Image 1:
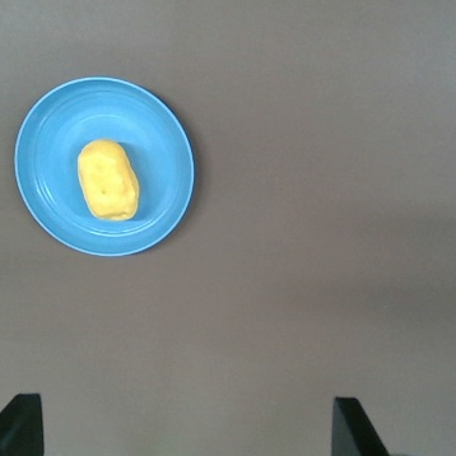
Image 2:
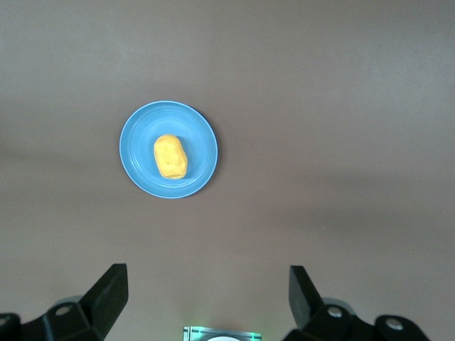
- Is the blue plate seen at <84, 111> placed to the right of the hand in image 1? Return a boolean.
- false
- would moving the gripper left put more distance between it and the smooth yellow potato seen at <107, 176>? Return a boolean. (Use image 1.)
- false
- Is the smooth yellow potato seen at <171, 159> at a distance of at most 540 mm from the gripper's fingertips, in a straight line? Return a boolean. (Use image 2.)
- true
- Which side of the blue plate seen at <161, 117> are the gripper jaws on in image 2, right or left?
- right
